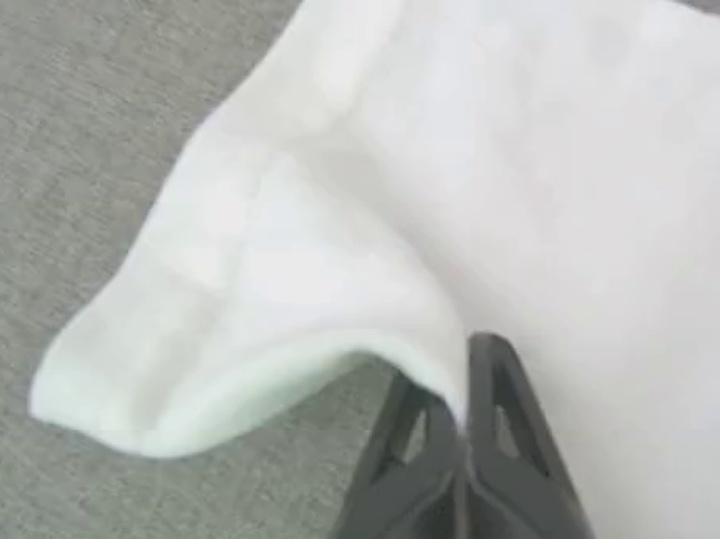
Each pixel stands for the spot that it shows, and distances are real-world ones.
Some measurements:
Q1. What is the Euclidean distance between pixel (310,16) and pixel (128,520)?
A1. 97 millimeters

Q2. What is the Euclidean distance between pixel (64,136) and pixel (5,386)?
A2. 51 millimeters

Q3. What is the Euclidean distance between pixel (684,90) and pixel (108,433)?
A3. 114 millimeters

